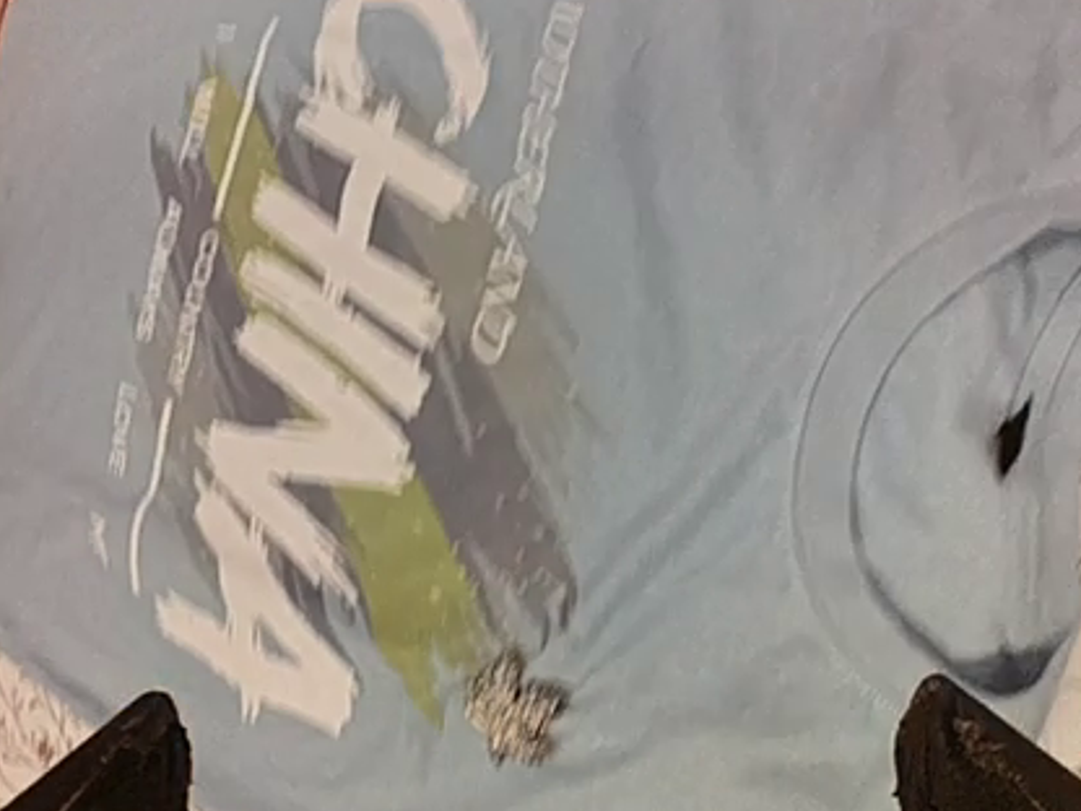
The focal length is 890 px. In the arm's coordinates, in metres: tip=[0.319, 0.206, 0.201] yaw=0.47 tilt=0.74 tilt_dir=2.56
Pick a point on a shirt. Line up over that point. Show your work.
Shirt: at (736, 191)
Where the gripper would land: (793, 551)
Offset right in the picture ≈ -0.013 m
Offset up in the picture ≈ 0.120 m
Picture right, in the arm's axes = (cos(yaw), sin(yaw)) = (cos(0.47), sin(0.47)) = (0.892, 0.453)
Picture up, in the arm's axes = (-sin(yaw), cos(yaw)) = (-0.453, 0.892)
Move = offset right × picture right + offset up × picture up = -0.013 × (0.892, 0.453) + 0.120 × (-0.453, 0.892) = (-0.066, 0.101) m
Goal = tip + move = (0.319, 0.206) + (-0.066, 0.101) = (0.253, 0.307) m
Length of the move = √((-0.066)² + 0.101²) = 0.121 m
Lined up before the move (within 0.02 m)? 0.121 ≥ 0.02, so no
